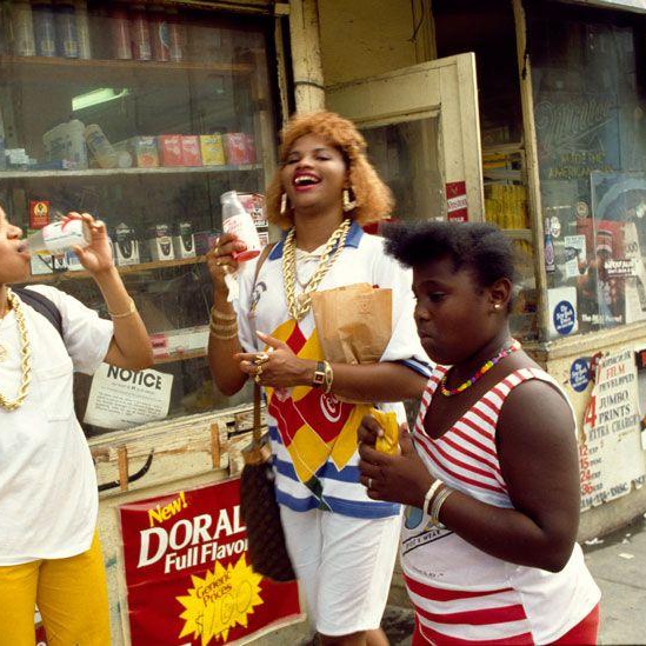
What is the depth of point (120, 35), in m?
4.031
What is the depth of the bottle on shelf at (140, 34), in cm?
407.8
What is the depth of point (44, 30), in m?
3.826
